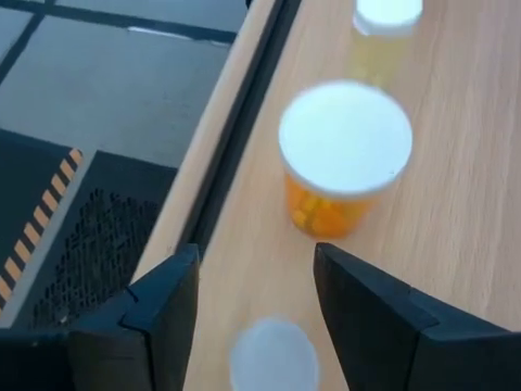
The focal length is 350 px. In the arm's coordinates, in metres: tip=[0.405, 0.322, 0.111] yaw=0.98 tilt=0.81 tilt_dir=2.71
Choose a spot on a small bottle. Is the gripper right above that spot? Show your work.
Small bottle: at (385, 17)
Going straight down, the gripper lands at: (267, 296)
Error right in the picture ≈ 0.056 m
Error up in the picture ≈ 0.098 m
Picture right, in the arm's axes = (cos(yaw), sin(yaw)) = (cos(0.98), sin(0.98)) = (0.557, 0.830)
Picture up, in the arm's axes = (-sin(yaw), cos(yaw)) = (-0.830, 0.557)
Move = error right × picture right + error up × picture up = 0.056 × (0.557, 0.830) + 0.098 × (-0.830, 0.557) = (-0.050, 0.101) m
New position = tip + move = (0.405, 0.322) + (-0.050, 0.101) = (0.355, 0.423) m
Distance to move = √((-0.050)² + 0.101²) = 0.113 m
Lined up (within 0.02 m)? 0.113 ≥ 0.02, so no
